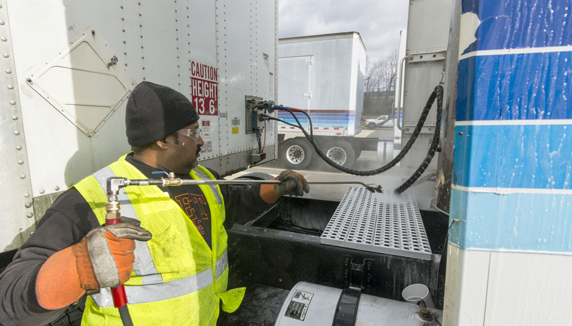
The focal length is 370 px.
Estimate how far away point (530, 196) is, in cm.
69.3
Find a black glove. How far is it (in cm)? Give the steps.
Pixel: (291, 183)
Edges: (274, 185), (309, 186)
Size in pixels = √((309 − 274)² + (186 − 185)²) = 35 px
Physical size ≈ 15.1 cm
Distance = focal length × physical size / size in pixels = 370 × 15.1 / 35 = 159.6 cm
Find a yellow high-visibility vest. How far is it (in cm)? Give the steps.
Pixel: (165, 257)
Edges: (120, 158), (195, 324)
Size in pixels = √((195 − 120)² + (324 − 158)²) = 182 px
Physical size ≈ 53.0 cm
Distance = focal length × physical size / size in pixels = 370 × 53.0 / 182 = 107.7 cm
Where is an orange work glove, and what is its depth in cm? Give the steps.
Pixel: (89, 264)
Edges: (38, 298), (144, 229)
Size in pixels = √((144 − 38)² + (298 − 229)²) = 126 px
Physical size ≈ 29.4 cm
Distance = focal length × physical size / size in pixels = 370 × 29.4 / 126 = 86.3 cm
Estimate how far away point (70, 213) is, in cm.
98.7
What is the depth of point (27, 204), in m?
1.179
